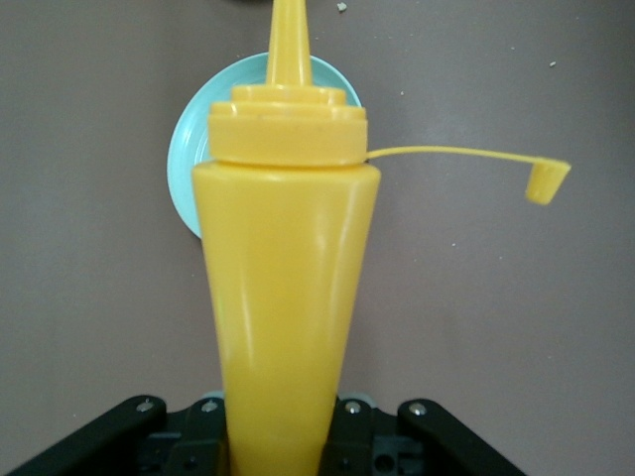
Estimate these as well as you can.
i need the depth for the spot at pixel (583,147) About 30.4 cm.
i need the depth for the spot at pixel (571,261) About 29.0 cm.
i need the depth for the spot at pixel (604,268) About 28.4 cm.
i need the depth for the spot at pixel (158,32) About 45.6 cm.
i need the depth for the spot at pixel (306,376) About 9.3 cm.
i need the depth for the spot at pixel (363,23) About 38.1 cm.
